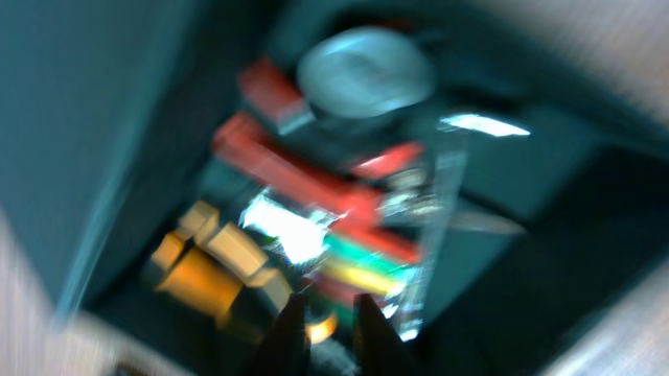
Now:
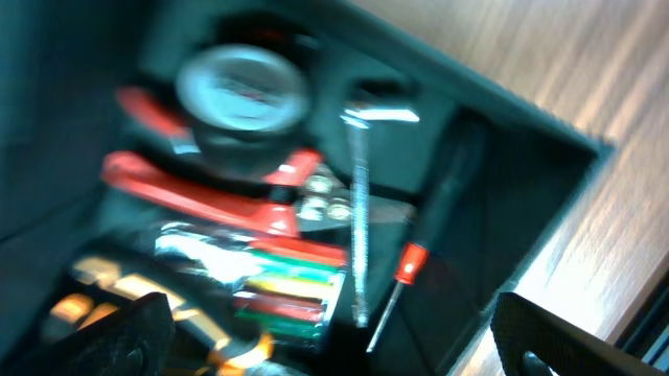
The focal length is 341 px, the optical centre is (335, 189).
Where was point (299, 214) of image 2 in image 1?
[385, 205]
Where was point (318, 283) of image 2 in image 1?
[387, 279]
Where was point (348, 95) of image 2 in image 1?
[456, 101]
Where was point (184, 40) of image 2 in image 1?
[312, 33]
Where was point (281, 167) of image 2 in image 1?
[375, 161]
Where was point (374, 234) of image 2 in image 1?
[451, 242]
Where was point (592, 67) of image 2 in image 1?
out of view
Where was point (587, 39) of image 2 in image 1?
out of view
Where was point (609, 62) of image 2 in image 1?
out of view
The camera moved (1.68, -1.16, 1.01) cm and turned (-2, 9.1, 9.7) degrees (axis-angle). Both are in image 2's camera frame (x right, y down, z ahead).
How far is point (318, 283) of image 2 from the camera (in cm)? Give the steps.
Match in image 1: (387, 279)
Lens distortion: small
With the camera's turn undone = (387, 279) rotated by (2, -9.1, -9.7) degrees = (346, 260)
Disparity in x = 346 - 318 = 28 px
Pixels from centre = 346 - 335 = 11 px
Depth = (focal length * move right - pixels from centre * move ahead) / disparity = (341 * 1.68 - 11 * 1.01) / 28 = (572.88 - 11.11) / 28 = 561.77 / 28 = 20.1 cm
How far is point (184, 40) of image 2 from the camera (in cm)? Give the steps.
Match in image 1: (312, 33)
Lens distortion: small
With the camera's turn undone = (312, 33) rotated by (2, -9.1, -9.7) degrees = (227, 25)
Disparity in x = 227 - 184 = 43 px
Pixels from centre = 227 - 335 = -108 px
Depth = (focal length * move right - pixels from centre * move ahead) / disparity = (341 * 1.68 - (-108) * 1.01) / 43 = (572.88 - (-109.08)) / 43 = 681.96 / 43 = 15.9 cm
